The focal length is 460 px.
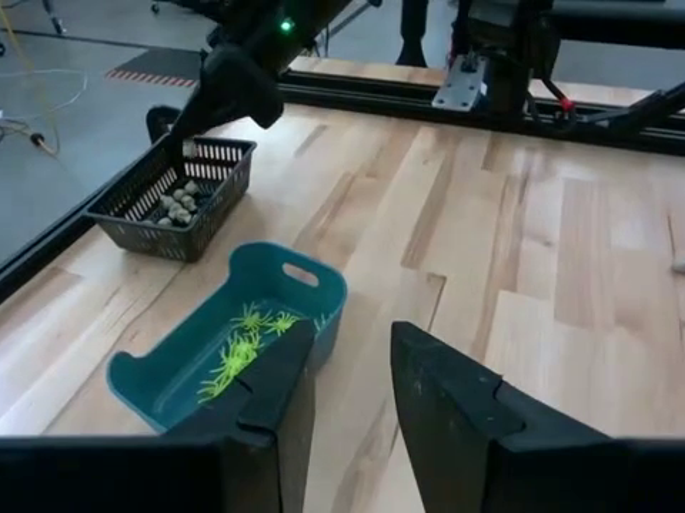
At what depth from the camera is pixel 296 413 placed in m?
0.069

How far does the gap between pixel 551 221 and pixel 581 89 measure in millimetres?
296

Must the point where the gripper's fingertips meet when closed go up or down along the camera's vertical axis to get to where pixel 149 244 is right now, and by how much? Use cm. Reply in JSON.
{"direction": "up", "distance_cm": 3.1}

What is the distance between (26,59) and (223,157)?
371.8 cm

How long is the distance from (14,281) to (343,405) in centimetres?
31.9

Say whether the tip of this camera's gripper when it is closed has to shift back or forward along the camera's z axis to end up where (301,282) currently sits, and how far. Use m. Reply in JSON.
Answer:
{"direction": "forward", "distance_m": 0.245}

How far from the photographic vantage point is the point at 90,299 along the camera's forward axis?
393mm

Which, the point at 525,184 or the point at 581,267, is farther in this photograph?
the point at 525,184

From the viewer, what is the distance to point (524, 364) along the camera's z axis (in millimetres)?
343

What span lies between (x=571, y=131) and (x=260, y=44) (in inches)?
15.51

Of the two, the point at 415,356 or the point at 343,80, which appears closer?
the point at 415,356

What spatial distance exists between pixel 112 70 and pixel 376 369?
11.238 ft

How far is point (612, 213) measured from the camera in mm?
469

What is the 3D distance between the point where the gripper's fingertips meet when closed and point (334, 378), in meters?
0.234

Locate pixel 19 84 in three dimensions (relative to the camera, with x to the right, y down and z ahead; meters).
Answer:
(-2.153, -1.145, 2.919)

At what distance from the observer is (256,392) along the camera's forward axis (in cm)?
6.9

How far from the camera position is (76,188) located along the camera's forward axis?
2009 mm

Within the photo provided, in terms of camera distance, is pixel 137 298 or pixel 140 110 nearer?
pixel 137 298

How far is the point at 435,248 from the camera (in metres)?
0.436

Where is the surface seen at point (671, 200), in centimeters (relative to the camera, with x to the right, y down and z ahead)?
(32.9, -5.6, 48.3)

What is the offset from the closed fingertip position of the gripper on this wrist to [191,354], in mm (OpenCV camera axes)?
(-114, 52, 224)

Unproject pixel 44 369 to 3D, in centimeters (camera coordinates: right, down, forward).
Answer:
(-23.0, 8.8, 33.9)

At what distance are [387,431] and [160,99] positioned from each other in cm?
282.4

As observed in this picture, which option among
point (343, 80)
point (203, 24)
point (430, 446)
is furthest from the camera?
point (203, 24)

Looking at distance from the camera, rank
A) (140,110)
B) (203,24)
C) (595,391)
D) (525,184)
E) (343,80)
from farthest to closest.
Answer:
(203,24) → (140,110) → (343,80) → (525,184) → (595,391)

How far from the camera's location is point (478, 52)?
1.850 ft

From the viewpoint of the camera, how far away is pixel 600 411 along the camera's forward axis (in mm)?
315
